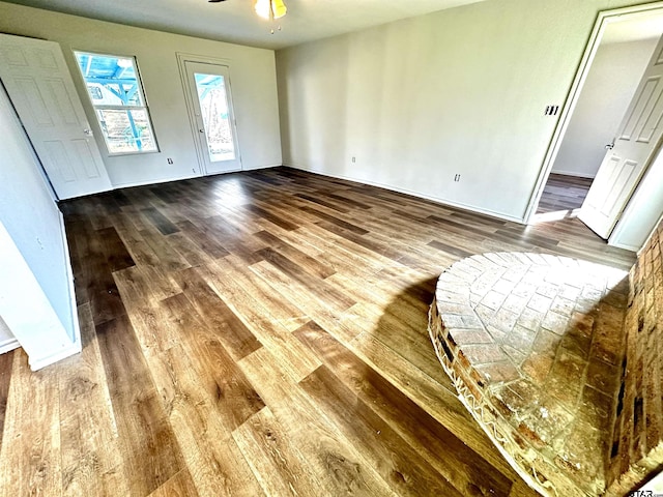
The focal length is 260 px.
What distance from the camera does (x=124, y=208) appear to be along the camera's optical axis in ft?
12.1

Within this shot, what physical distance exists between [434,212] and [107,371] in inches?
147

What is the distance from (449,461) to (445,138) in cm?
383

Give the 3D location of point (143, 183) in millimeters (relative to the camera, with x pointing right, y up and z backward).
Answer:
(-3513, 1210, -4770)

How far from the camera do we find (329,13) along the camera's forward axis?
343 centimetres

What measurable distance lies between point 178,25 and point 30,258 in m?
4.41

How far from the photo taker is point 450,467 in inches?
40.0

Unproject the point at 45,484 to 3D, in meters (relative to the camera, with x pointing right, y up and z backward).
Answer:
(-1.07, -0.88, -0.96)

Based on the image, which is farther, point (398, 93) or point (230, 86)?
point (230, 86)

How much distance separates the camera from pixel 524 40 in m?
2.82

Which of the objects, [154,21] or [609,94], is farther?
[609,94]

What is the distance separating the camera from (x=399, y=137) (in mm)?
4223

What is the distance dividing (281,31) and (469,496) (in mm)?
5746

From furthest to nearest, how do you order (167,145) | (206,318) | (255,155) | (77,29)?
(255,155) > (167,145) > (77,29) > (206,318)

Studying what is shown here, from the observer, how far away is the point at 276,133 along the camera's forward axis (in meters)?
6.29

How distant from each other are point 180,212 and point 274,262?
2033 mm

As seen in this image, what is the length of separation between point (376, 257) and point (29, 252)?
2376 mm

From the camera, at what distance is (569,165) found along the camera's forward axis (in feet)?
19.2

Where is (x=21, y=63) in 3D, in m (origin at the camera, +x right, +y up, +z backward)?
(-3.98, 2.37, -3.28)

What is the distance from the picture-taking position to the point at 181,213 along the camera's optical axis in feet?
11.6

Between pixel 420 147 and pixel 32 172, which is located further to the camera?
pixel 420 147

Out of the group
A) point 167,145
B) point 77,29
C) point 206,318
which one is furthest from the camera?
point 167,145

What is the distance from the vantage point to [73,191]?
3.99 meters
